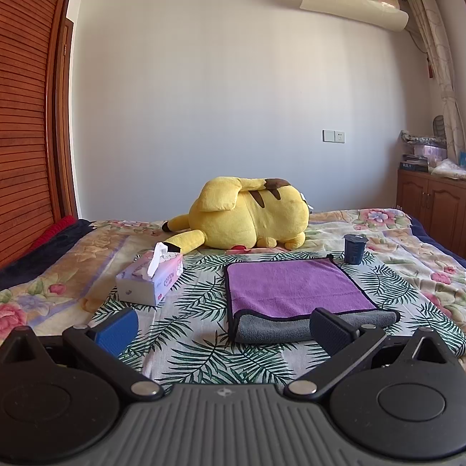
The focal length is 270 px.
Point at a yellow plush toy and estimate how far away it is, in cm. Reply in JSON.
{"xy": [246, 212], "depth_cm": 80.3}
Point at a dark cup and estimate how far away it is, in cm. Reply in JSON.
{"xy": [355, 243], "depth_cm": 62.1}
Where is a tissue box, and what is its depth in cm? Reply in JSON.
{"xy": [136, 290], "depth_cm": 48.1}
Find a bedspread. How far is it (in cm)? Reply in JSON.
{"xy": [66, 295], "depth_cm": 51.9}
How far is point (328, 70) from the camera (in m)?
1.484
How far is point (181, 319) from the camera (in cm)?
43.3
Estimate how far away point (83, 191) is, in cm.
178.6
